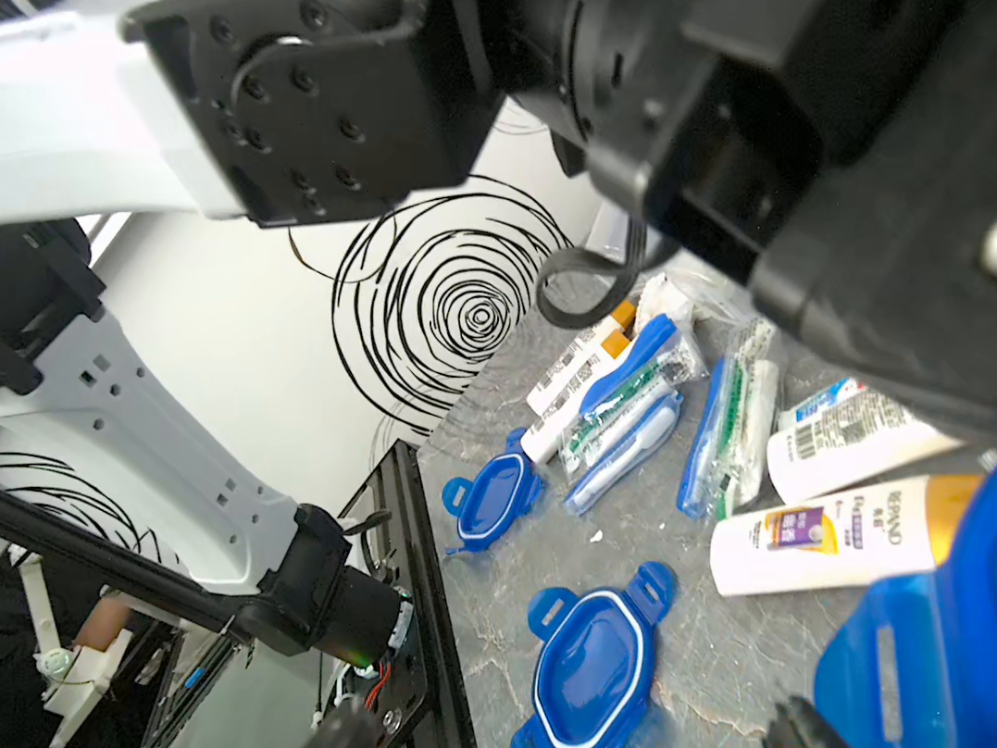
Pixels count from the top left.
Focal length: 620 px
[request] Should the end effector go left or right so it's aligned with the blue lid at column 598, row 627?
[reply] right
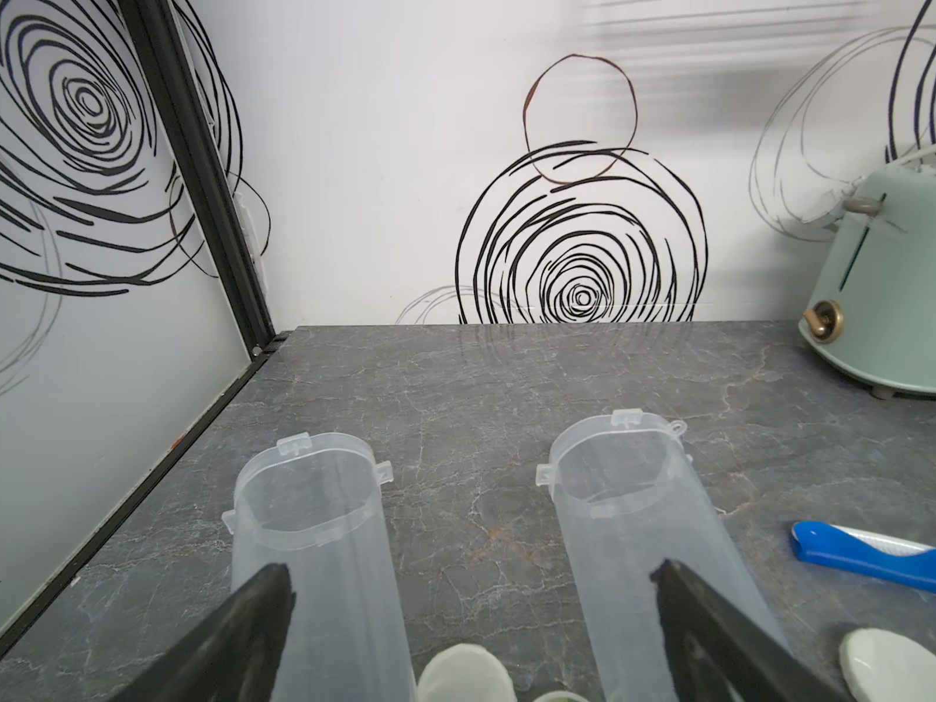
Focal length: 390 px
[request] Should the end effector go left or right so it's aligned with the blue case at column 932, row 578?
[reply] right
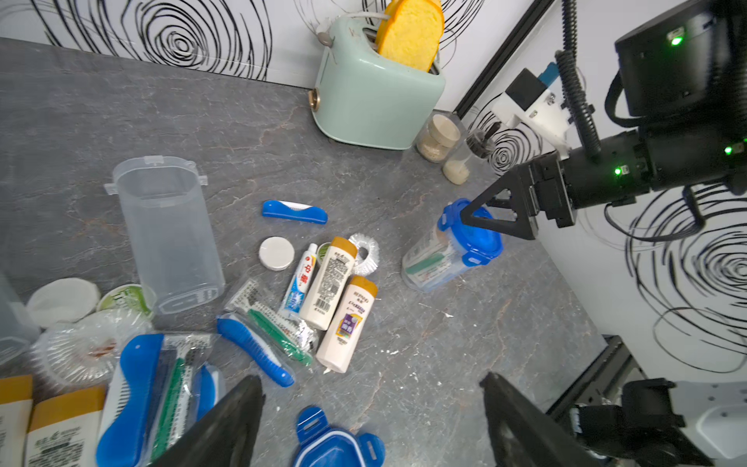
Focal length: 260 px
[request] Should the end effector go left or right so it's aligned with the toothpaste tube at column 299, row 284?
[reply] left
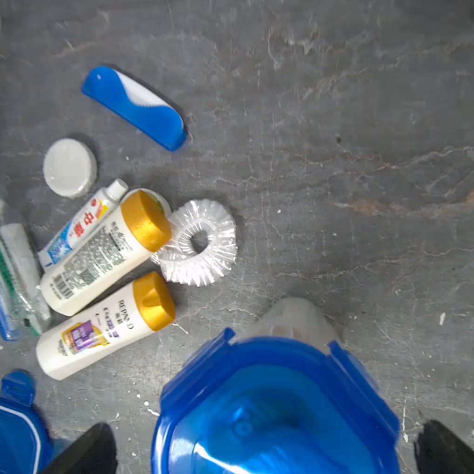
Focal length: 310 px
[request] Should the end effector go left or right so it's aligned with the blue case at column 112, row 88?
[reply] left
